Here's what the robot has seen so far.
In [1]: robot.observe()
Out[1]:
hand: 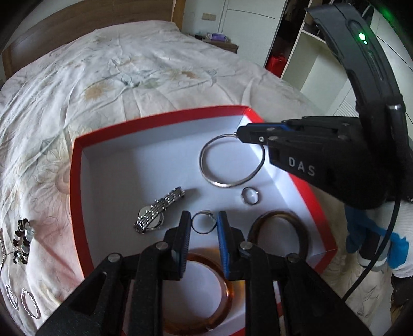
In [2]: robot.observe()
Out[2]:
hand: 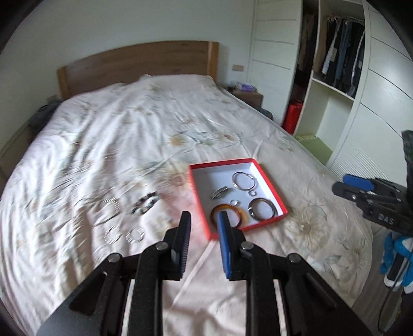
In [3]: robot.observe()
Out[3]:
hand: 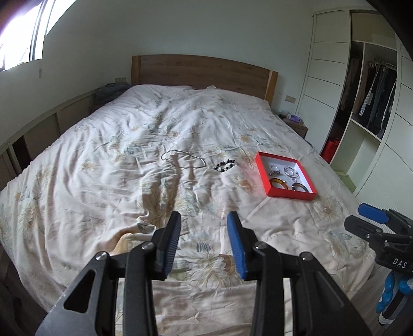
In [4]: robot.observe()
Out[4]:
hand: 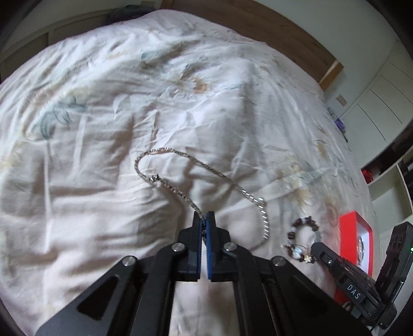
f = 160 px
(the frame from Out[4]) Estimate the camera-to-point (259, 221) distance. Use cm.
Point (259, 221) sits about 16.4 centimeters away.
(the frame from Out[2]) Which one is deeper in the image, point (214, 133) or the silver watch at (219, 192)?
Point (214, 133) lies farther out.
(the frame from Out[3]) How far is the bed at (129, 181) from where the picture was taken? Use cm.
About 43.0 centimeters from the camera.
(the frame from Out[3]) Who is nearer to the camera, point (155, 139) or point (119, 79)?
The closer one is point (155, 139).
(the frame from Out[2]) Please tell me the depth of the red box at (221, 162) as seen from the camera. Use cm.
The red box at (221, 162) sits about 45.4 centimeters away.
